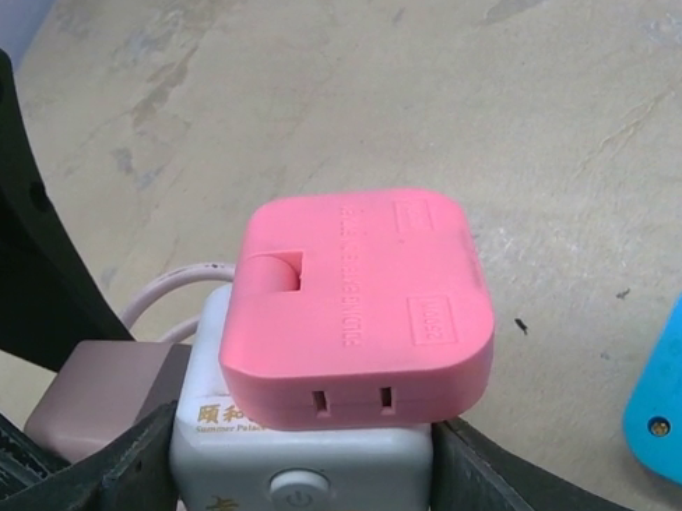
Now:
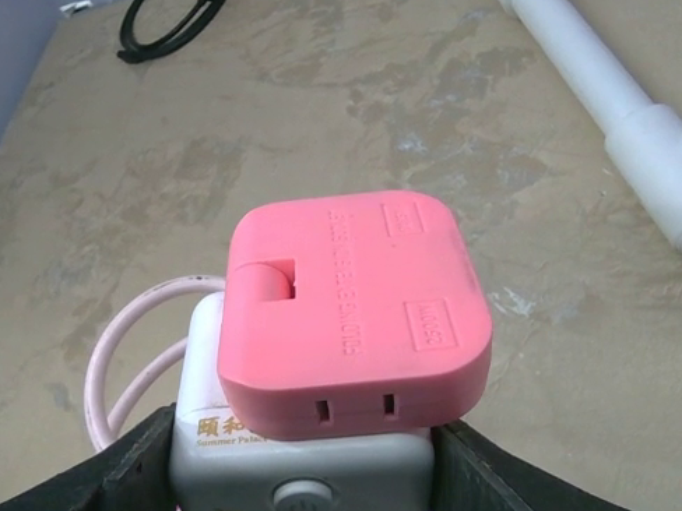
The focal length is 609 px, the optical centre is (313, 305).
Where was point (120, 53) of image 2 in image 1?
out of view
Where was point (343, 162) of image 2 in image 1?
out of view
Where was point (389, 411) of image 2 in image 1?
moved
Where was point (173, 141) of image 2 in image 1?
out of view
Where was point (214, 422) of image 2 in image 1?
moved
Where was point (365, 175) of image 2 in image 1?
out of view
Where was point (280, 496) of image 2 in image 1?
moved
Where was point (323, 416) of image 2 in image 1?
moved
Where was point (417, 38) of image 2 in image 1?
out of view
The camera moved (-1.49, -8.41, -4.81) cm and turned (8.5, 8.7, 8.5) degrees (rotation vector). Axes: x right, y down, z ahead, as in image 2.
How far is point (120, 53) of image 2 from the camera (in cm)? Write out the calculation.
Match in image 1: out of view, so can't triangulate
Depth by eye ≈ 60.6 cm
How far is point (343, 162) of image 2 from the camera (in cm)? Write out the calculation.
Match in image 1: out of view, so can't triangulate
Depth by eye ≈ 40.8 cm
